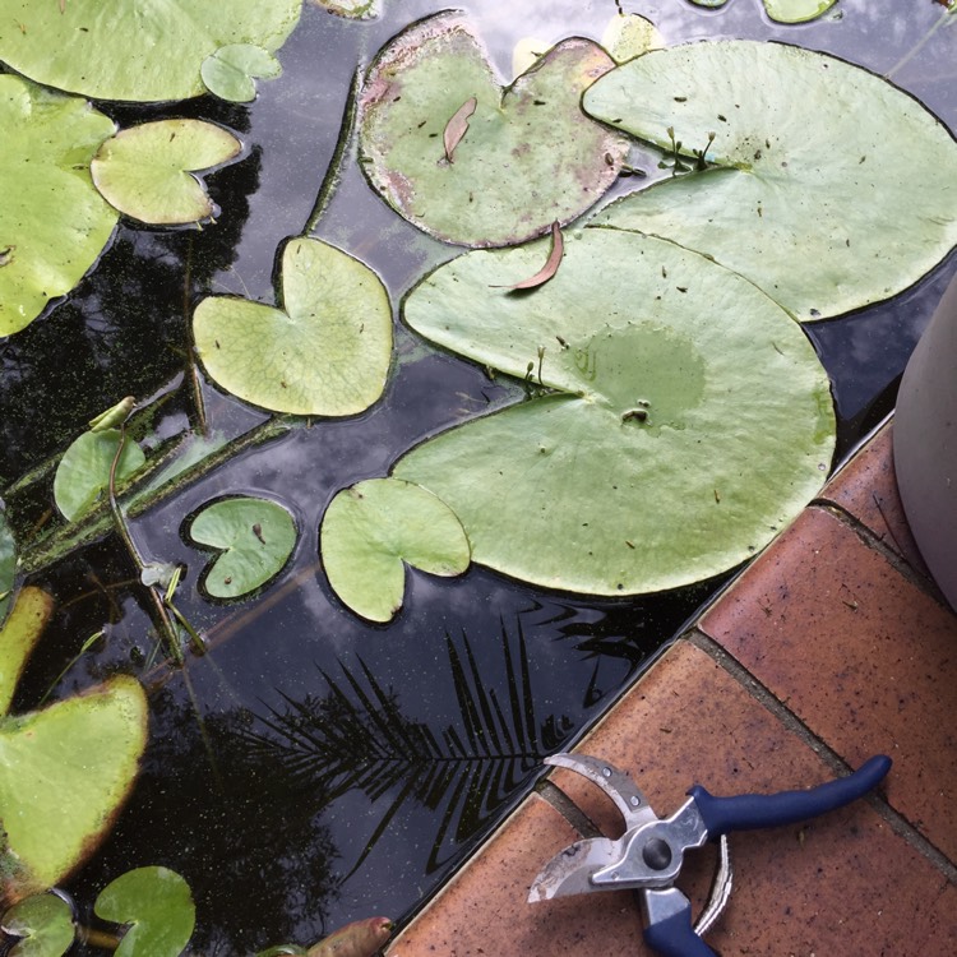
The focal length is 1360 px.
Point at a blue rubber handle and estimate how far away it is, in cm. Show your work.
Location: (785, 800)
Edge pixels: (703, 818), (890, 767)
Apparent size = √((890 − 703)² + (818 − 767)²) = 194 px
Actual size ≈ 9.6 cm
Distance = focal length × actual size / apparent size = 1360 × 9.6 / 194 = 67.3 cm
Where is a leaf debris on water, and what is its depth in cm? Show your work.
Location: (548, 263)
Edge pixels: (522, 289), (563, 240)
Apparent size = √((563 − 522)² + (289 − 240)²) = 64 px
Actual size ≈ 4.1 cm
Distance = focal length × actual size / apparent size = 1360 × 4.1 / 64 = 87.1 cm
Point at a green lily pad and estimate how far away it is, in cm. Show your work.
Location: (623, 414)
Edge pixels: (405, 318), (830, 459)
Apparent size = √((830 − 405)² + (459 − 318)²) = 448 px
Actual size ≈ 27.2 cm
Distance = focal length × actual size / apparent size = 1360 × 27.2 / 448 = 82.6 cm
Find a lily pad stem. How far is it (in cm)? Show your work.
Location: (336, 156)
Edge pixels: (308, 235), (360, 66)
Apparent size = √((360 − 308)² + (235 − 66)²) = 177 px
Actual size ≈ 12.1 cm
Distance = focal length × actual size / apparent size = 1360 × 12.1 / 177 = 93.0 cm
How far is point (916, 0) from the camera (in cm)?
101.6
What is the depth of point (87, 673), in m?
0.79
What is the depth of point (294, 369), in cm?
85.5
